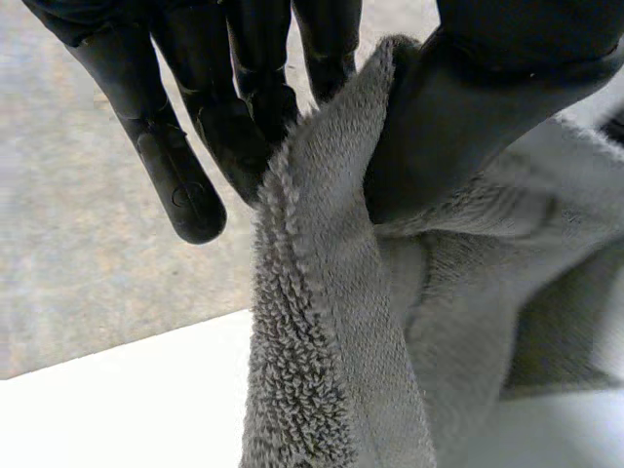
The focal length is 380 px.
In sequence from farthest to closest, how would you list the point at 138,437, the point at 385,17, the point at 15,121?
1. the point at 385,17
2. the point at 15,121
3. the point at 138,437

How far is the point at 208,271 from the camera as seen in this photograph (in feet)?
2.281

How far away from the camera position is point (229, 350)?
54.6cm

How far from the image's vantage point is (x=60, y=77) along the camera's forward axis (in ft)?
1.947

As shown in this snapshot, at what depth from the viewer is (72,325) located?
62.9 cm

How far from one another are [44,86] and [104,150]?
124mm

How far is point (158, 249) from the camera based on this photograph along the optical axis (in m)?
0.664

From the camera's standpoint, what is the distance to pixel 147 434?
1.256 ft

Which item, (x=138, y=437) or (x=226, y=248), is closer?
(x=138, y=437)

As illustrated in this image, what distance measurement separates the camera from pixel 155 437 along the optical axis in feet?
1.230

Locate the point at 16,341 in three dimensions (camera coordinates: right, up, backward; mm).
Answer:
(-474, -167, -605)

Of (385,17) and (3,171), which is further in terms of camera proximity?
(385,17)

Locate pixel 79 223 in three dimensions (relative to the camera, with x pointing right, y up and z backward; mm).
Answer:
(-381, 22, -621)

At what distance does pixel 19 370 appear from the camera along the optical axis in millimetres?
610

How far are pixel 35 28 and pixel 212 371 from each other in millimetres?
578

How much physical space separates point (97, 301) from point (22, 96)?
34.0 cm

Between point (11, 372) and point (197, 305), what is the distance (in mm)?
301

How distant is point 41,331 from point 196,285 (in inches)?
9.91

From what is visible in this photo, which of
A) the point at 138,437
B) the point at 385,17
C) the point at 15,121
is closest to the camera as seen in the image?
the point at 138,437

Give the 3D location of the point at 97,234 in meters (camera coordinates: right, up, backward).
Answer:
(-0.356, 0.005, -0.631)

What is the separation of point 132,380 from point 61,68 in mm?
487

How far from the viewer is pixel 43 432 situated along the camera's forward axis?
0.426 metres
